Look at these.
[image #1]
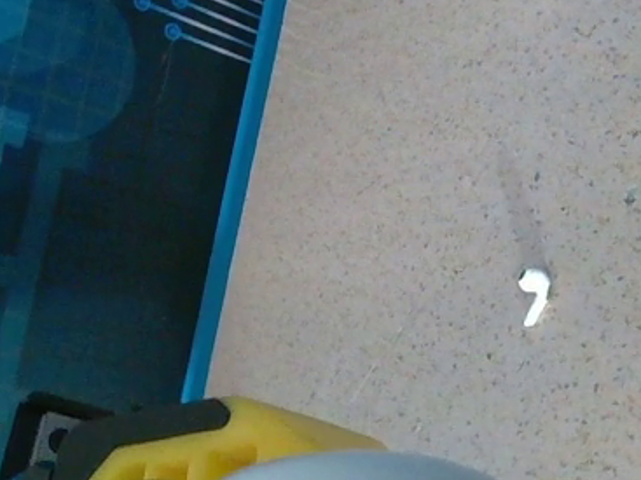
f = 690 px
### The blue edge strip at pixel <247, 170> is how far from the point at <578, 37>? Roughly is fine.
0.45 m

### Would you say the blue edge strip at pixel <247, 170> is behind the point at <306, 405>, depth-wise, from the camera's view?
yep

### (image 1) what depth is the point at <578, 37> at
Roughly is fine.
0.38 m

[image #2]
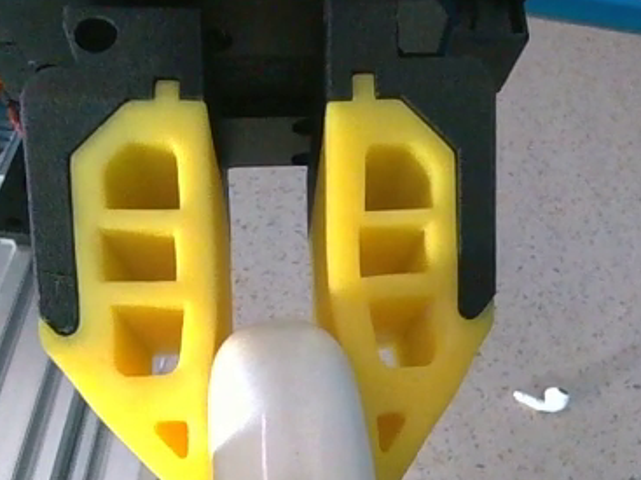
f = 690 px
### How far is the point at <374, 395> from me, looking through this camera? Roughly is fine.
0.10 m

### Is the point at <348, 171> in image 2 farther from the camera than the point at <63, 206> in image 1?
nope

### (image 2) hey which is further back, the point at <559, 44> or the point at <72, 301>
the point at <559, 44>

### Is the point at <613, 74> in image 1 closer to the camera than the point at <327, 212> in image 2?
nope

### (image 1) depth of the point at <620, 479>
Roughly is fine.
0.29 m

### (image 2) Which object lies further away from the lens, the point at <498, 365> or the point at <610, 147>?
the point at <610, 147>

